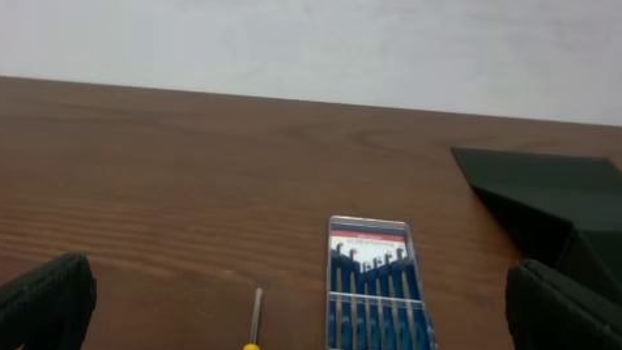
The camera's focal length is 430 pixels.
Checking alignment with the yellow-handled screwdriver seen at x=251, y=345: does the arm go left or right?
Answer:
Left
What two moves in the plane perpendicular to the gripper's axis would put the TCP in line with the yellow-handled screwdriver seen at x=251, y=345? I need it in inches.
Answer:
1 in left and 6 in down
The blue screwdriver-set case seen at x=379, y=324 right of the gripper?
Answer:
Yes
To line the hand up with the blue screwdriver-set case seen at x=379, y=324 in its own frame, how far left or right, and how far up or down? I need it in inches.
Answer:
2 in right and 7 in down
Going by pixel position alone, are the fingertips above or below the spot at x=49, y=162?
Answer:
Below
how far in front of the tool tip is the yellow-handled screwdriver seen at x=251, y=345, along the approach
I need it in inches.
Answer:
4 in
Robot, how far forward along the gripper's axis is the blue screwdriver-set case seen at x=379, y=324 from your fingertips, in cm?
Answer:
12 cm
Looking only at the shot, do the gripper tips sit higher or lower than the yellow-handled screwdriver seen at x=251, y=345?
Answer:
Higher
